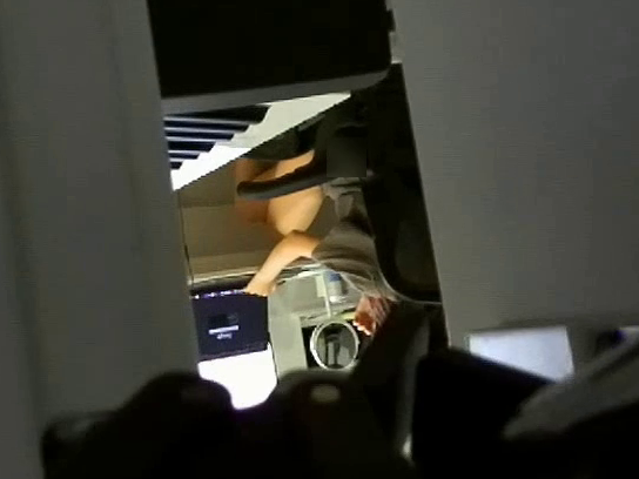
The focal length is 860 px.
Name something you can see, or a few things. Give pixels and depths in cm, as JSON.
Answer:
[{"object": "laptop", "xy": [230, 323], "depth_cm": 281.4}, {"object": "person", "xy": [347, 244], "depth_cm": 249.8}]

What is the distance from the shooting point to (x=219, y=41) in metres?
0.54

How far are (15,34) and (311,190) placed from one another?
243.3 centimetres

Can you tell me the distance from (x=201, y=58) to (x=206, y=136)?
0.17 meters

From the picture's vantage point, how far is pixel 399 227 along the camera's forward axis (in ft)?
7.51

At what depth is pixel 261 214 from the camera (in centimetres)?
281.9

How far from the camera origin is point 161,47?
1.698 feet

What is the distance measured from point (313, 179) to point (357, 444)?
227.6cm

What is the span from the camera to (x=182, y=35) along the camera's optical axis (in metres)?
0.53

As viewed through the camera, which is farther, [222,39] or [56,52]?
[222,39]

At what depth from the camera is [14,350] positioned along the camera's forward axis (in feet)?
0.60

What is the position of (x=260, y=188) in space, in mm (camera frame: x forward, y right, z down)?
(2477, -174, -147)

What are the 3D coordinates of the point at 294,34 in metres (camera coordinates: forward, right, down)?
(0.575, -0.018, -0.135)

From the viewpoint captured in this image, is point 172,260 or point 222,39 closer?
point 172,260

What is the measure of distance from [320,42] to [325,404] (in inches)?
19.32

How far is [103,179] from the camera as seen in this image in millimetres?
204

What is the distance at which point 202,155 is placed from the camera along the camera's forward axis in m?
0.78

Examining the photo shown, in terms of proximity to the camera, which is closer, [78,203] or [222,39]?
[78,203]
